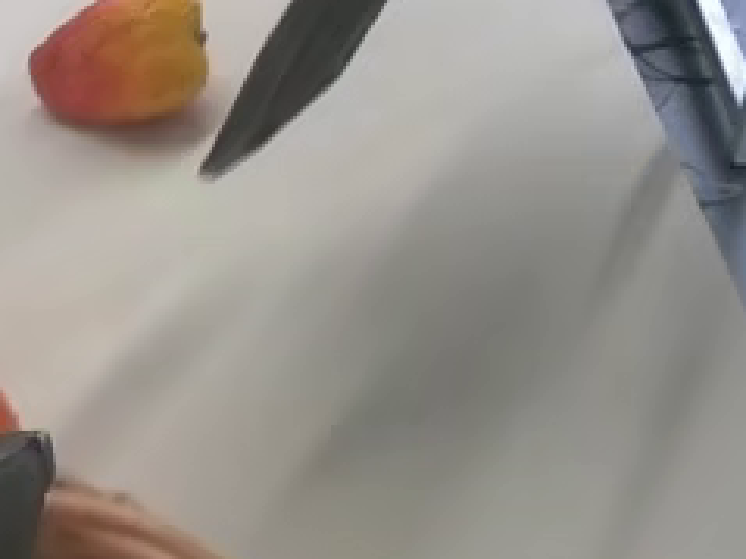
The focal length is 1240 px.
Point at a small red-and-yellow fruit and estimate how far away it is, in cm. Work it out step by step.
Pixel: (120, 51)
Edge pixels: (29, 70), (205, 45)
Apparent size = √((205 - 29)² + (70 - 45)²) = 178 px
Physical size ≈ 6.9 cm
Distance = focal length × physical size / apparent size = 1240 × 6.9 / 178 = 48.1 cm
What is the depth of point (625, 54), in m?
0.509
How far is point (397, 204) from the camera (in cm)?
43.4
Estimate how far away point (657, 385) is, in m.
0.372
